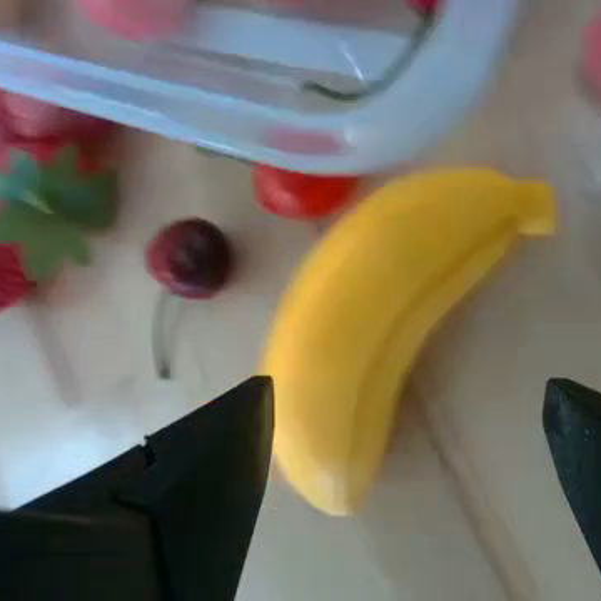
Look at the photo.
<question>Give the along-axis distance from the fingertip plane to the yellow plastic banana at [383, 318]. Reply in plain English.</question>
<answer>Looking down the gripper's axis, the fingertips are behind the yellow plastic banana at [383, 318] by 1.1 centimeters.</answer>
